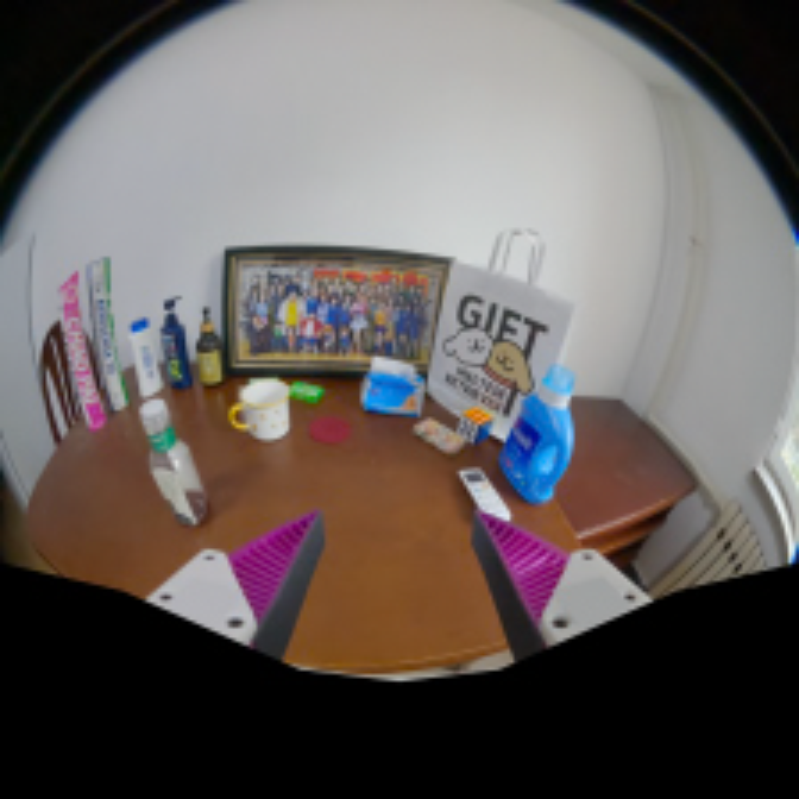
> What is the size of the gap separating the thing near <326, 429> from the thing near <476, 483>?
234 mm.
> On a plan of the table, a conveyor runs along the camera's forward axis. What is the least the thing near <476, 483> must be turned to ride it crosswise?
75 deg.
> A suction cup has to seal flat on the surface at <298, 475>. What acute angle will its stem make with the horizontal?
90 deg.
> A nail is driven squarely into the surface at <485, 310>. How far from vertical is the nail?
88 deg.
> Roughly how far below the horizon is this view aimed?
31 deg.
